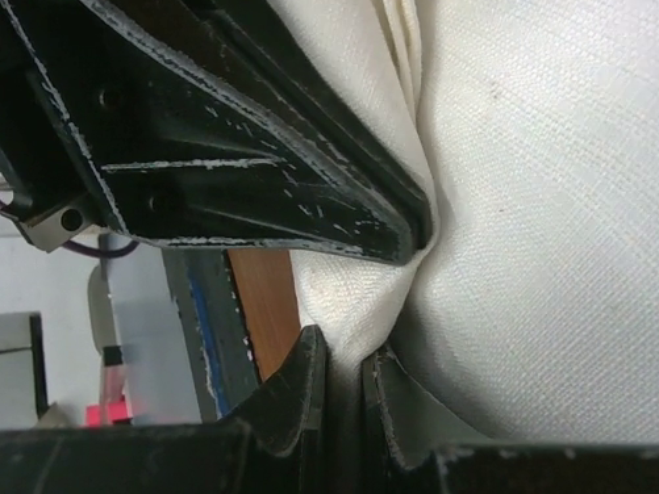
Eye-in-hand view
Which is nearer to the camera, would you say: point (x=4, y=396) or point (x=404, y=407)?
point (x=404, y=407)
What's the distance from my viewpoint to point (x=557, y=91)?
94 mm
the depth at point (x=307, y=277)?
138 mm
Tell me the distance from the camera to point (x=658, y=4).
78 mm
Judging from the image, how far is point (x=404, y=407) from point (x=658, y=4)?
75 mm
Who is nearer to the camera, point (x=607, y=112) or point (x=351, y=302)?
point (x=607, y=112)
